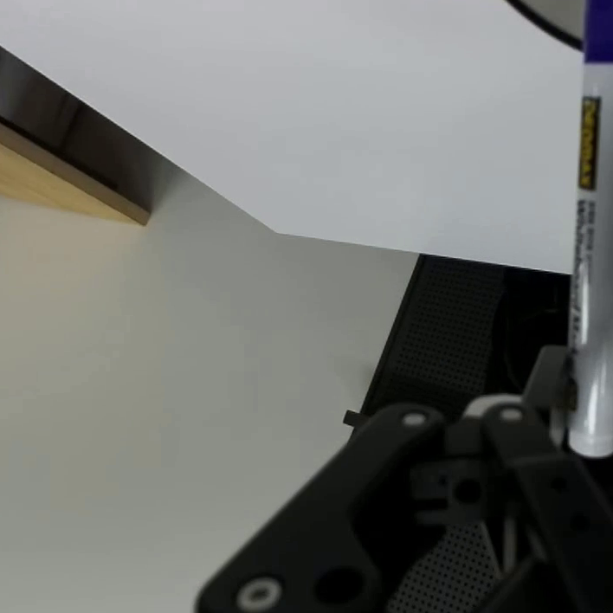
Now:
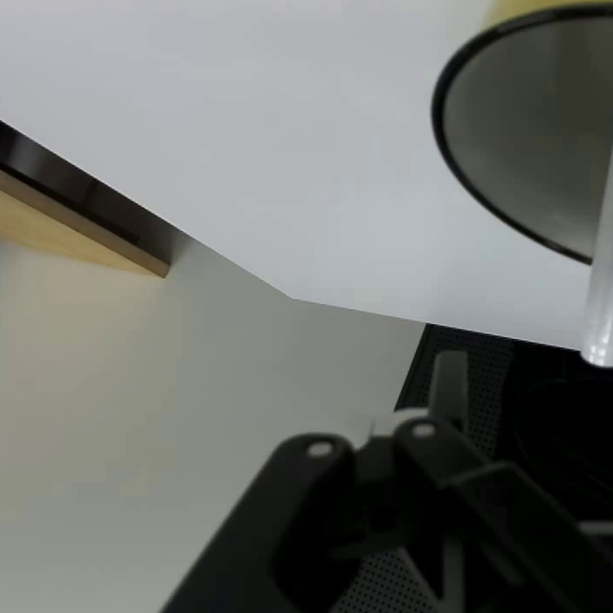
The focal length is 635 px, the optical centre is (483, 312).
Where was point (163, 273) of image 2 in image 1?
[143, 220]
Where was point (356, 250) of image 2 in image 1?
[343, 161]
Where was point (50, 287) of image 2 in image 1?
[27, 235]
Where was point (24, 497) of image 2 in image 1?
[6, 446]
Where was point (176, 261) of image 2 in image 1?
[157, 206]
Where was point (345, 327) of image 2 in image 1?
[332, 275]
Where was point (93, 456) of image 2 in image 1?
[75, 405]
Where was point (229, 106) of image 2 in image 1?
out of view
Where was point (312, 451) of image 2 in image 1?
on the gripper
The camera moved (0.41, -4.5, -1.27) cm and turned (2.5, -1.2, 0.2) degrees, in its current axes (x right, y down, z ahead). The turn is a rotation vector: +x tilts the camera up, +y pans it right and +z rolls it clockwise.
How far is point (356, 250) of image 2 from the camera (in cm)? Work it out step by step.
In image 1: (343, 161)
Lens distortion: small
Without the rotation = (343, 161) rotated by (-2.5, 1.2, -0.2) degrees = (358, 191)
Disparity in y = 191 - 250 = -59 px
Pixels from centre = 191 - 312 = -121 px
Depth = (focal length * move down - pixels from centre * move ahead) / disparity = (635 * (-4.5) - (-121) * (-1.27)) / (-59) = (-2857.5 - 153.67) / (-59) = -3011.17 / (-59) = 51.0 cm
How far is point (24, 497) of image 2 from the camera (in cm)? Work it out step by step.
In image 1: (6, 446)
Lens distortion: small
Without the rotation = (6, 446) rotated by (-2.5, 1.2, -0.2) degrees = (22, 475)
Disparity in y = 475 - 497 = -22 px
Pixels from centre = 475 - 312 = 163 px
Depth = (focal length * move down - pixels from centre * move ahead) / disparity = (635 * (-4.5) - 163 * (-1.27)) / (-22) = (-2857.5 - (-207.01)) / (-22) = -2650.49 / (-22) = 120.5 cm
